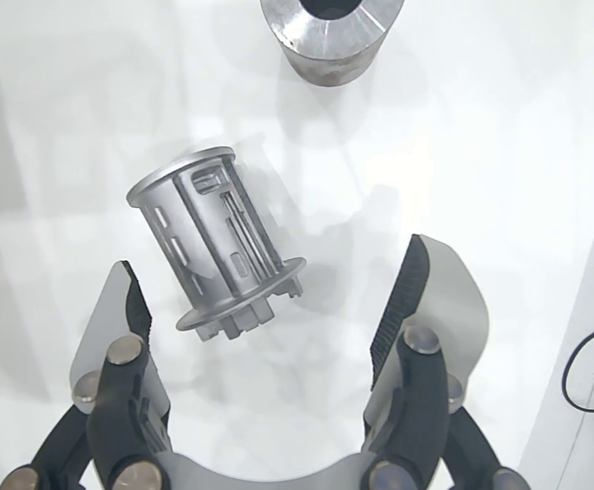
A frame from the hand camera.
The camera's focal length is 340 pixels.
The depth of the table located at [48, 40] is 144mm.
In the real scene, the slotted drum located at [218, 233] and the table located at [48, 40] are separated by 124mm, point to point.
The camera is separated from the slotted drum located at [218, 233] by 121mm.
